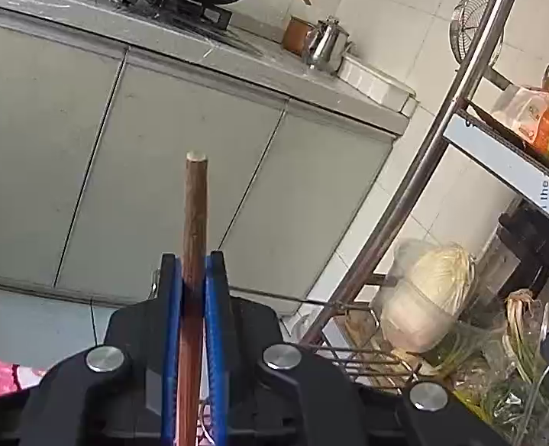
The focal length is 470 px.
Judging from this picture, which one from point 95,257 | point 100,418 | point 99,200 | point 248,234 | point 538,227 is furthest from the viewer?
point 248,234

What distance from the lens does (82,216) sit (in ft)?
3.50

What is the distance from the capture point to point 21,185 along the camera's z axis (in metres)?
0.95

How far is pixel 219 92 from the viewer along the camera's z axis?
1.02 metres

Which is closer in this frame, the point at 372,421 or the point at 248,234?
the point at 372,421

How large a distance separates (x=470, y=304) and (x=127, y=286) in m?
0.89

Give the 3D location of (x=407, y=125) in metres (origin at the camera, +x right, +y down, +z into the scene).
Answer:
(0.385, -0.264, 1.286)

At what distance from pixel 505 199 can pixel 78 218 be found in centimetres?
100.6

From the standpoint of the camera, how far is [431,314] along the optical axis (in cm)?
67.8

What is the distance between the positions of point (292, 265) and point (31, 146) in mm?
838

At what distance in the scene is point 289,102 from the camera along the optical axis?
1.10 meters

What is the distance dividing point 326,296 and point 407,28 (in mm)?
861

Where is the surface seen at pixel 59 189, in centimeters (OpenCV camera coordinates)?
(-49.0, -6.8, 99.9)

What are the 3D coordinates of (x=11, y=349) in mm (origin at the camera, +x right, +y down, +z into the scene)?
(-622, 334, 997)

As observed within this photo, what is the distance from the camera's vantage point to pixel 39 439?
0.06 m

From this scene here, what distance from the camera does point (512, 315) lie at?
70.4 centimetres

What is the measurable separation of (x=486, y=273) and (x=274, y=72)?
63.5 centimetres

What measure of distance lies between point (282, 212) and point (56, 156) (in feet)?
2.03

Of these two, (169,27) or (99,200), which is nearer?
(169,27)

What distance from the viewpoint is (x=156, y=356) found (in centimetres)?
8.8

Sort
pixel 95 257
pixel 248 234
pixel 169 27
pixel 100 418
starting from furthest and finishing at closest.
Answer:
pixel 248 234
pixel 95 257
pixel 169 27
pixel 100 418

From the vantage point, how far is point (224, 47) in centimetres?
95.2

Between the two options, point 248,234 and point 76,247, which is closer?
point 76,247
